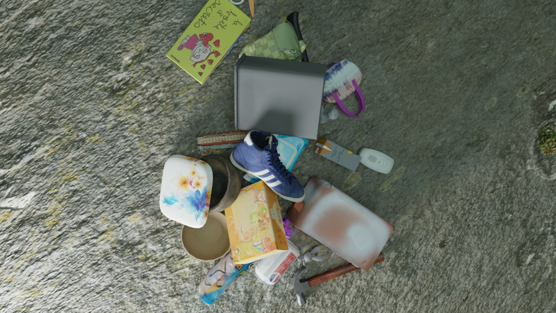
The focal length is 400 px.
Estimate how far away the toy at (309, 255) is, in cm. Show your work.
Opposite edges: (295, 262), (323, 246)
Real size across the line of sight ≈ 9.8 cm
Size in the image = √((323 − 295)² + (262 − 246)²) = 32 px
Distance = focal length × real size ÷ size in the image = 400 × 9.8 ÷ 32 = 122.5 cm
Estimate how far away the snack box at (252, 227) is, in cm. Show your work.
Opposite edges: (247, 185), (262, 259)
Real size across the line of sight ≈ 20.6 cm
Size in the image = √((262 − 247)² + (259 − 185)²) = 76 px
Distance = focal length × real size ÷ size in the image = 400 × 20.6 ÷ 76 = 108.4 cm
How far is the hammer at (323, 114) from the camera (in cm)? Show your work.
Opposite edges: (295, 11), (329, 120)
Real size across the line of sight ≈ 32.1 cm
Size in the image = √((329 − 295)² + (120 − 11)²) = 114 px
Distance = focal length × real size ÷ size in the image = 400 × 32.1 ÷ 114 = 112.6 cm
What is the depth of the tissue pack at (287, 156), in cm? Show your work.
Opposite edges: (243, 177), (308, 139)
Real size across the line of sight ≈ 21.8 cm
Size in the image = √((308 − 243)² + (177 − 139)²) = 75 px
Distance = focal length × real size ÷ size in the image = 400 × 21.8 ÷ 75 = 116.3 cm
